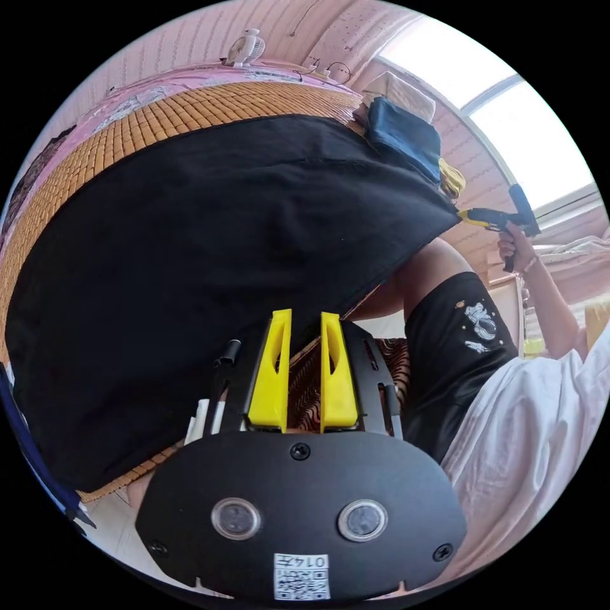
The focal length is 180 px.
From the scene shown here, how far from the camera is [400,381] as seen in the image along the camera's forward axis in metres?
0.278

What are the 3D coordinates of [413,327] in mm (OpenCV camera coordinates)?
(202, 31, 308)

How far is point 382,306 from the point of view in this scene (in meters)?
0.516

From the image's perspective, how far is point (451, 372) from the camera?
211mm

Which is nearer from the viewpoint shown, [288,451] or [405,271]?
[288,451]

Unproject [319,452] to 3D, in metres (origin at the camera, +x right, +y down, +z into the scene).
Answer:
(0.004, 0.043, 0.045)

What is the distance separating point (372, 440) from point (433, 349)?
0.275m

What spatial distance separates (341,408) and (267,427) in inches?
1.17

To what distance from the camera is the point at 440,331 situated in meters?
0.253

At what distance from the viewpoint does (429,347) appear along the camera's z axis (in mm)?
257

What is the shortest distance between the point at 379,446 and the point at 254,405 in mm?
48

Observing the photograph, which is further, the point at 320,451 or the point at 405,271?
the point at 405,271

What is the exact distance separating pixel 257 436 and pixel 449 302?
35.4 centimetres

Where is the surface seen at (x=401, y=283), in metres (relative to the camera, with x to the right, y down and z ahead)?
(0.239, -0.070, 0.418)

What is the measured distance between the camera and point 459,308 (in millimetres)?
248

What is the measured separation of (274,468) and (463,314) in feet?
1.130

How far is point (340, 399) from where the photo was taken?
6.7 cm

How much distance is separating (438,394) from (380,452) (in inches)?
9.87

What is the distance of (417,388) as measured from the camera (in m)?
0.254

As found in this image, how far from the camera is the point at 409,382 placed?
0.275 meters
